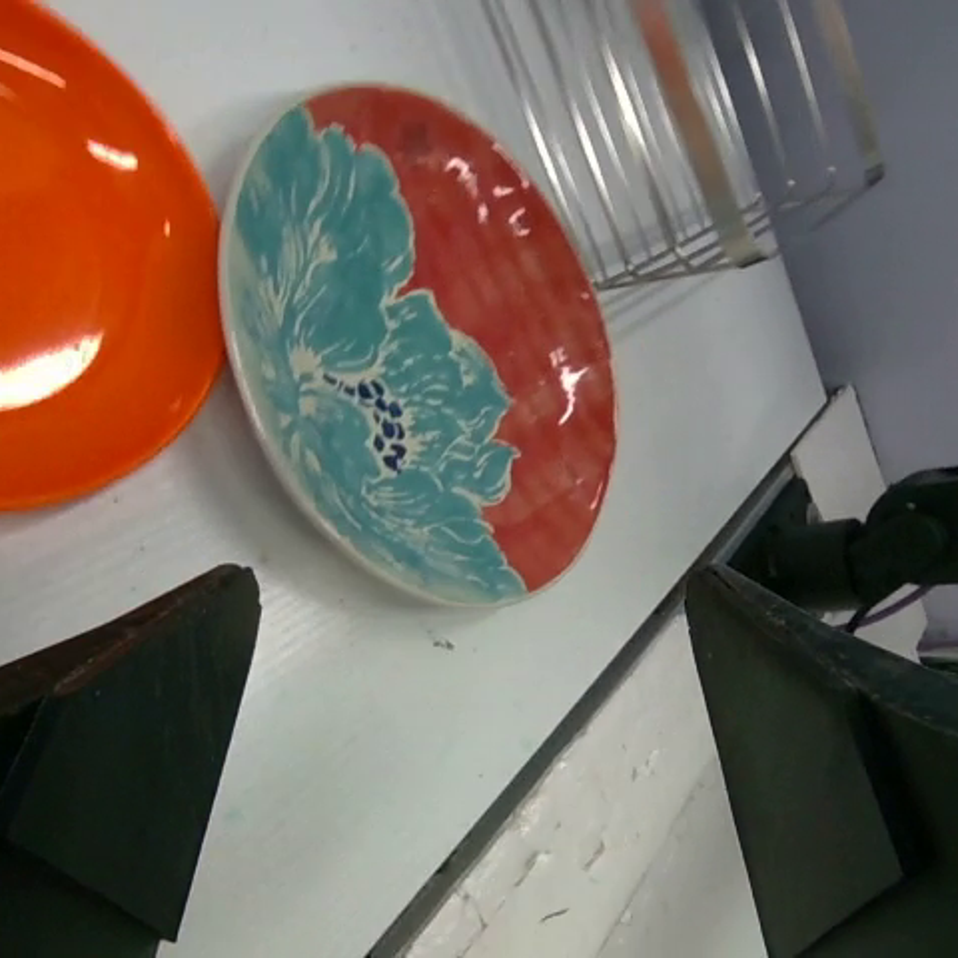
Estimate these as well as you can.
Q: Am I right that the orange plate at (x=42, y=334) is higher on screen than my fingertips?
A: yes
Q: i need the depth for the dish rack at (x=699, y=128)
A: 32.3 cm
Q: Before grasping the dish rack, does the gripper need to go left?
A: no
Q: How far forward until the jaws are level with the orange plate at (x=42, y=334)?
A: 9.1 cm
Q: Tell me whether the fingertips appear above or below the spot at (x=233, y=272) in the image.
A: below
